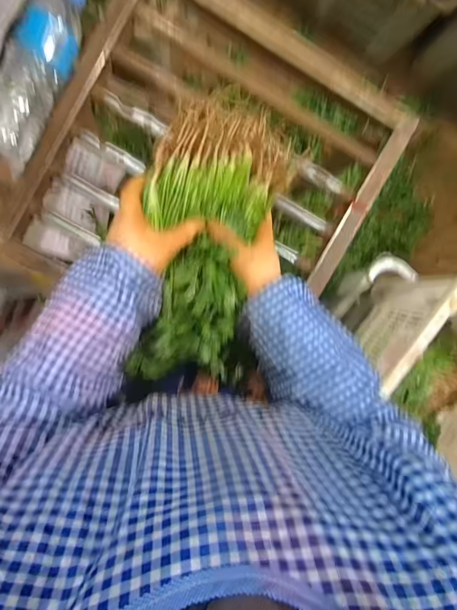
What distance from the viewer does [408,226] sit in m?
1.35

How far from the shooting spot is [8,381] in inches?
12.48

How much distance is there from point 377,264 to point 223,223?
28.29 inches

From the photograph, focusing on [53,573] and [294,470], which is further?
[294,470]

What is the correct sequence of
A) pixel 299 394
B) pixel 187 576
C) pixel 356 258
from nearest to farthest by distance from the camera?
pixel 187 576 → pixel 299 394 → pixel 356 258

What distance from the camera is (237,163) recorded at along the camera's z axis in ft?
1.45

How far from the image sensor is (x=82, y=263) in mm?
381

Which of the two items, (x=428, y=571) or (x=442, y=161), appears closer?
(x=428, y=571)

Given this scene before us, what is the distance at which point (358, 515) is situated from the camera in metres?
0.20

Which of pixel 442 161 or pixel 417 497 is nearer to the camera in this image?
pixel 417 497

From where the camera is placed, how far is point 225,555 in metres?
0.16

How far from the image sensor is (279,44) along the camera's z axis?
1.542ft

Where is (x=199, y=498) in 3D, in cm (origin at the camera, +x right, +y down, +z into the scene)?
(-1.6, 10.9, 19.4)

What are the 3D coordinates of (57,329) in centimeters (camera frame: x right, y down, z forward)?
(-16.4, 2.3, 32.9)

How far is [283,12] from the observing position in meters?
1.25

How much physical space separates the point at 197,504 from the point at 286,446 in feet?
0.32

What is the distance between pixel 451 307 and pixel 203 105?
0.53 m

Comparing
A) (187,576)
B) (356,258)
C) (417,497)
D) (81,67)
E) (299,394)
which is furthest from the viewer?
(356,258)

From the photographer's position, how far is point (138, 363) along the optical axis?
432mm

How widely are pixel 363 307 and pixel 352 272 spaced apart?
32.3 centimetres

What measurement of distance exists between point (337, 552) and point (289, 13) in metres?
1.59

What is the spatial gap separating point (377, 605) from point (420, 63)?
5.210 ft

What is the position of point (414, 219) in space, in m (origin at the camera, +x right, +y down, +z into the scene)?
(0.728, -0.333, 1.350)
